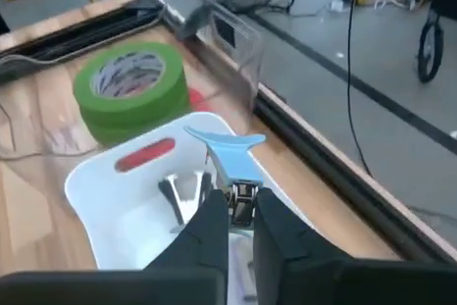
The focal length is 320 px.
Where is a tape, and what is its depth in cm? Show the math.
Location: (120, 106)
Edges: (80, 110), (183, 66)
Span in the image = sqrt((183 - 80)^2 + (110 - 66)^2) = 112 px
Actual span ≈ 11.3 cm
Distance = focal length * actual span / span in the image = 320 * 11.3 / 112 = 32.3 cm
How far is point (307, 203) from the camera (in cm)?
29.7
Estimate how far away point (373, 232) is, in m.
0.269
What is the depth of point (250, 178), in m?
0.107
